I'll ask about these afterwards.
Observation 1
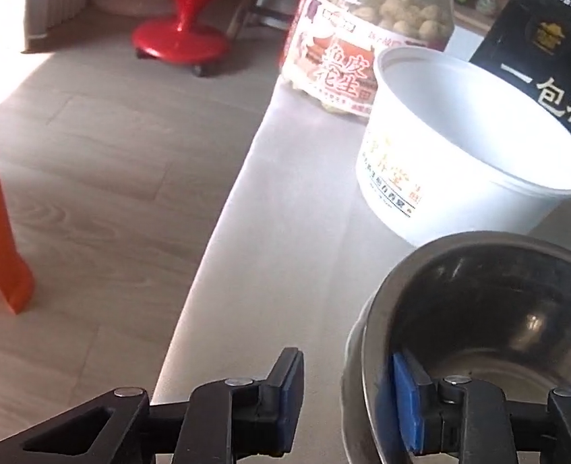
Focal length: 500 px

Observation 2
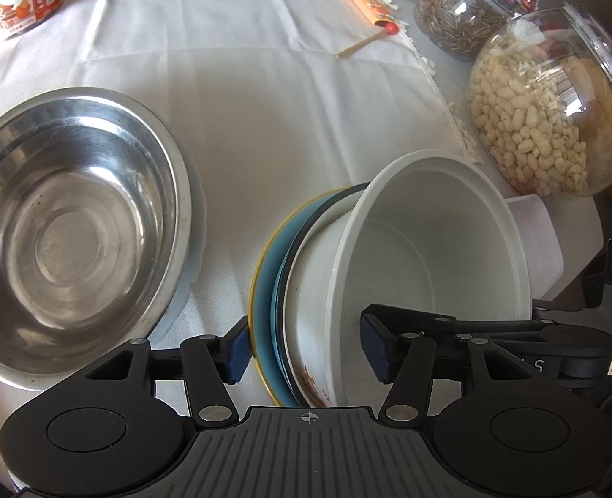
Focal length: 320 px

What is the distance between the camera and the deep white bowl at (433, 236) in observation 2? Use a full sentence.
Measured from the camera, the deep white bowl at (433, 236) in observation 2 is 17 cm away.
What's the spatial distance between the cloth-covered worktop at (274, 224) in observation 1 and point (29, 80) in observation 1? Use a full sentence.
The estimated distance from point (29, 80) in observation 1 to the cloth-covered worktop at (274, 224) in observation 1 is 97 cm.
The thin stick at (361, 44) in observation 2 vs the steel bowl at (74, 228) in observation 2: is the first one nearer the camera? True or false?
False.
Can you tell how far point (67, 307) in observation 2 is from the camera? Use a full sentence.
The distance from the camera to point (67, 307) in observation 2 comes out to 16 cm.
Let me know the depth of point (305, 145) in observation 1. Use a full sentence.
The distance from the camera to point (305, 145) in observation 1 is 33 cm.
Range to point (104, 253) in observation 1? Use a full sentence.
The distance from the camera to point (104, 253) in observation 1 comes out to 73 cm.
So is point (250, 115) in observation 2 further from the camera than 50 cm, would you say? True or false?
False.
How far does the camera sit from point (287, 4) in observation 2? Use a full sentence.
The distance between the lens and point (287, 4) in observation 2 is 32 cm.
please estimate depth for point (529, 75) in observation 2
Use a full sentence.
The picture puts point (529, 75) in observation 2 at a depth of 27 cm.
